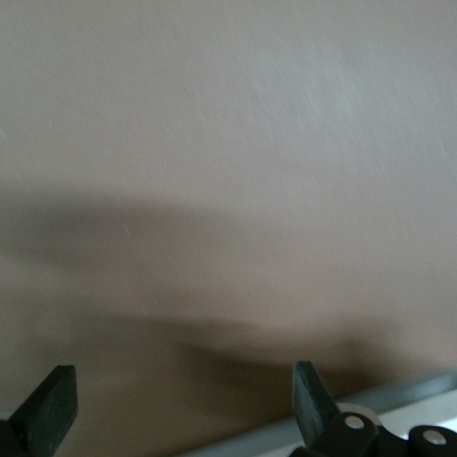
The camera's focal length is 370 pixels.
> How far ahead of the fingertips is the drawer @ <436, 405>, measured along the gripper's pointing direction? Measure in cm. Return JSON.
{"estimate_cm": 2.4}
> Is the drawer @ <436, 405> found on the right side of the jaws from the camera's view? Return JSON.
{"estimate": true}
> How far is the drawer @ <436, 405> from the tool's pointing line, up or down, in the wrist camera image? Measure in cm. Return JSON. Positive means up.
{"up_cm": -3.0}
